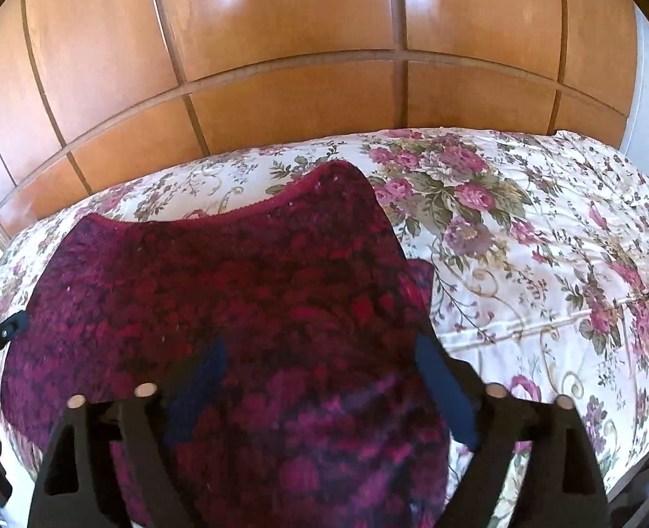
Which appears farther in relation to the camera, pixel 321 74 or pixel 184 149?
pixel 184 149

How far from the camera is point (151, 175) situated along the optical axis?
457 mm

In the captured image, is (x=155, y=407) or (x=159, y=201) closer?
(x=155, y=407)

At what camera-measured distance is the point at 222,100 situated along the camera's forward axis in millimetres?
404

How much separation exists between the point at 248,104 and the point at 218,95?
59 mm

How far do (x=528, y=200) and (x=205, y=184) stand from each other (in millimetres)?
443

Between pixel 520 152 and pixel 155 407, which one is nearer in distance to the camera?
pixel 155 407

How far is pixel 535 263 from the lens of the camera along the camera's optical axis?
0.217 metres

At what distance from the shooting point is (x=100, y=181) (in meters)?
0.492

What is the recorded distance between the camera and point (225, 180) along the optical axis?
351mm

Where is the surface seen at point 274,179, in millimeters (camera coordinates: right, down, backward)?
(-64, -107, -335)

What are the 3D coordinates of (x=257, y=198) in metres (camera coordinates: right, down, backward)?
(-0.080, -0.079, -0.314)

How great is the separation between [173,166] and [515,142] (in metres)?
0.651

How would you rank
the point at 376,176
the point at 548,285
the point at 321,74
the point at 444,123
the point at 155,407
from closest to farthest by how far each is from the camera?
the point at 155,407 < the point at 548,285 < the point at 376,176 < the point at 321,74 < the point at 444,123

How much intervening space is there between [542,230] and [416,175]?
177mm

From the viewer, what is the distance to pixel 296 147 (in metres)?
0.389

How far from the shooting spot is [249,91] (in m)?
0.398

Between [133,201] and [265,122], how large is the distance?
0.273m

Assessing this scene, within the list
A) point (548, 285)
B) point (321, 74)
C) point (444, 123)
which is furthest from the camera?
point (444, 123)

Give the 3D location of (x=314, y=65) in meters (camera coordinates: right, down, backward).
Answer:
(-0.015, -0.330, -0.368)

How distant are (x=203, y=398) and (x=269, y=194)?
0.267 meters

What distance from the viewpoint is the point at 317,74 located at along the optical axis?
381 mm

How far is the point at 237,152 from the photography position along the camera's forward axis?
1.412ft
